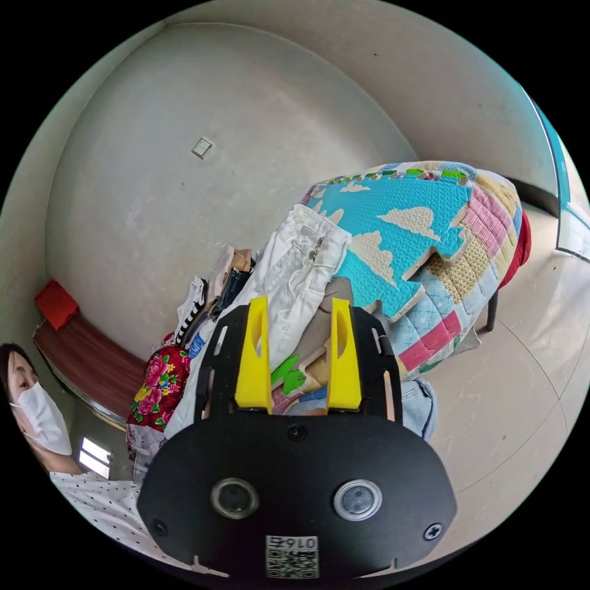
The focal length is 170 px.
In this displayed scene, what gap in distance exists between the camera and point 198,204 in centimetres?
106.9

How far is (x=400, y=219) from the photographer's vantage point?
0.275m

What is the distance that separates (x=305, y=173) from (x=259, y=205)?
450mm

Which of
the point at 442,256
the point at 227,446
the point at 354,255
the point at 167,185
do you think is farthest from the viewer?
the point at 167,185

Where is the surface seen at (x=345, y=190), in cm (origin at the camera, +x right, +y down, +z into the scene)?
(17.3, -40.1, 54.9)

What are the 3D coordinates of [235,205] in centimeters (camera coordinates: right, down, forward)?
(-47.1, -70.9, 114.8)

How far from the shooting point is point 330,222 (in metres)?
0.485

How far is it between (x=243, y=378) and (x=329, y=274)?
0.907 ft

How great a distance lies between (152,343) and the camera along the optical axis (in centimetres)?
149.4

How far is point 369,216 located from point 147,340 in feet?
7.291

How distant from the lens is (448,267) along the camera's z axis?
0.191m

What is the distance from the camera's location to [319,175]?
3.853 ft

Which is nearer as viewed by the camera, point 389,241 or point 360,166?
point 389,241

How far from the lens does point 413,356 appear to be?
227 millimetres

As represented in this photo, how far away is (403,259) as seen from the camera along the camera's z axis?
9.35 inches

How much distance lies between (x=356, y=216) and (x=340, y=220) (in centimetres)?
6.6

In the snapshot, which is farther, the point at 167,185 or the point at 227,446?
the point at 167,185
